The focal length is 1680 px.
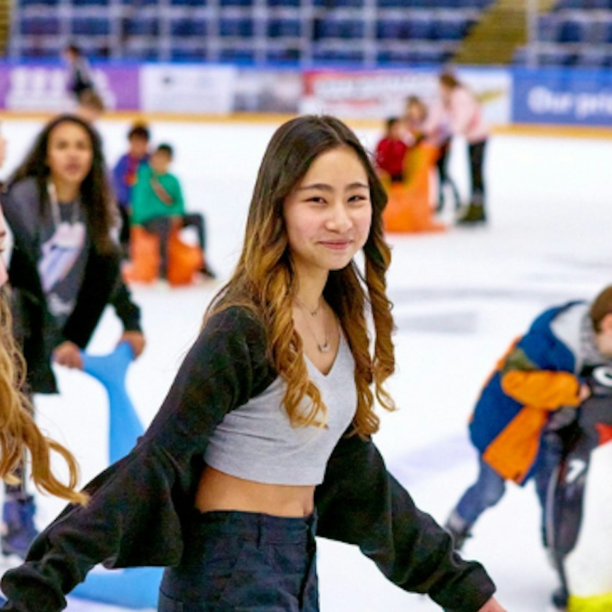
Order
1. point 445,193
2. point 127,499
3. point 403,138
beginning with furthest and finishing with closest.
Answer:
point 445,193
point 403,138
point 127,499

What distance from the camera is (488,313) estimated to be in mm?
8612

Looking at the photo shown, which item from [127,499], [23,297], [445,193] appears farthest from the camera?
[445,193]

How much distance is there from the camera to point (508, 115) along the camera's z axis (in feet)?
70.4

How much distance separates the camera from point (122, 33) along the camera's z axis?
2411 centimetres

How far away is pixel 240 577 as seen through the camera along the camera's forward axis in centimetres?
230

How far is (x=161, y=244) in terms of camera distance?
9.39 m

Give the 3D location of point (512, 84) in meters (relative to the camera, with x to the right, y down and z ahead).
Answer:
(2.65, -2.84, 21.37)

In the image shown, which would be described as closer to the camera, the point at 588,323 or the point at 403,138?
the point at 588,323

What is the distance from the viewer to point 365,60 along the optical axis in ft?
74.0

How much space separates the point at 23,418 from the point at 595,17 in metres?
20.1

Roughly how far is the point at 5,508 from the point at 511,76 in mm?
17566

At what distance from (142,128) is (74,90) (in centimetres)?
1145

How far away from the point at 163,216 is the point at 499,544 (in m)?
4.93

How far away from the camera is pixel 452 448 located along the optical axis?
5.74m

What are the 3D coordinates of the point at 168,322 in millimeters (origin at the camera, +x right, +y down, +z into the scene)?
(-672, 81, 8193)

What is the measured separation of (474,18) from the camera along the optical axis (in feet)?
75.5

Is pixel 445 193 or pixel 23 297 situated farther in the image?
pixel 445 193

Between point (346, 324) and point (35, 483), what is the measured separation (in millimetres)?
563

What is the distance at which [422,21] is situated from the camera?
75.1ft

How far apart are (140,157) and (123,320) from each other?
17.6 ft

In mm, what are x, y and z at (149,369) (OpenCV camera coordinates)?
(-656, 267, 7030)
